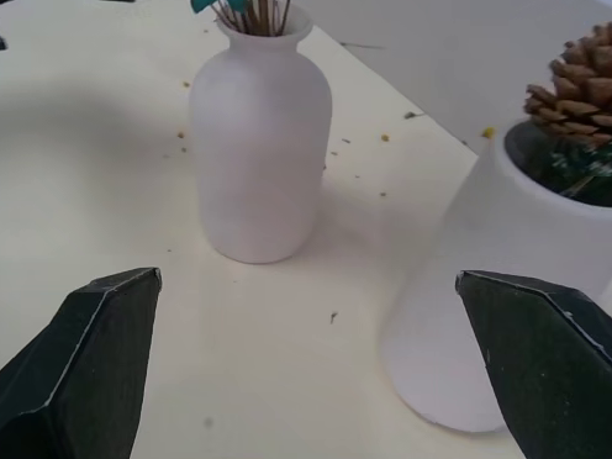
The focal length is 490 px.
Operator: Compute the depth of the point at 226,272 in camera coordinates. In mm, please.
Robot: About 301 millimetres.
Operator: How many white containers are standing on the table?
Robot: There are two white containers on the table.
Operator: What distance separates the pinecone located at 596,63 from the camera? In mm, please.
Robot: About 162 millimetres.
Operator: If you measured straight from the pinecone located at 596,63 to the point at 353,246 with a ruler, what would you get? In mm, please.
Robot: About 189 millimetres.
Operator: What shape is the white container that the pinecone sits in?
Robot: Roughly a cylinder
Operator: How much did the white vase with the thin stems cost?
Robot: Can't tell from the photo
